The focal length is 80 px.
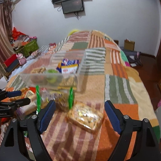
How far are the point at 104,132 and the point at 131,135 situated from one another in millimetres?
116

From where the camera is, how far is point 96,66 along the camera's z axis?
1.066 ft

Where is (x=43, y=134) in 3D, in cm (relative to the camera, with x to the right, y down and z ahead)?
(-8.8, 12.9, 13.2)

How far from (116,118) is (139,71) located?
1.433m

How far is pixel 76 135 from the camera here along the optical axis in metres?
0.139

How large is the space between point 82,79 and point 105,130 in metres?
0.175

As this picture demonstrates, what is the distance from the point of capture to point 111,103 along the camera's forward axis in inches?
3.87

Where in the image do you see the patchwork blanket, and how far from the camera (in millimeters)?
(119, 86), 230 millimeters

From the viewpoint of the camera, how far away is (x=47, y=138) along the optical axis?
0.412 feet

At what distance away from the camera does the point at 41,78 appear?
9.10 inches

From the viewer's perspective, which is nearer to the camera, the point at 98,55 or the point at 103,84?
the point at 103,84

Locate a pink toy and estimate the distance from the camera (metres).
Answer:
[21, 58], 0.871 metres

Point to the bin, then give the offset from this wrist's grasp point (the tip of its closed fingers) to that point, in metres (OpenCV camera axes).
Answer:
[52,74], offset (-0.078, -0.056, 0.076)

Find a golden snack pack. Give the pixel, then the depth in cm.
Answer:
(85, 117), 14.4 cm

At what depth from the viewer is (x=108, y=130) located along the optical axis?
13.8 cm

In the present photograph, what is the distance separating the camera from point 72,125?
0.513 ft

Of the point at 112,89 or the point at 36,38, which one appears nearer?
the point at 112,89

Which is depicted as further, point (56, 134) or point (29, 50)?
point (29, 50)

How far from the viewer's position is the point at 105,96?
0.204 m

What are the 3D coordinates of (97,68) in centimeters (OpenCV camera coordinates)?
(7.0, -5.3, 31.5)

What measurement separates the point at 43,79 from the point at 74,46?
37.1cm
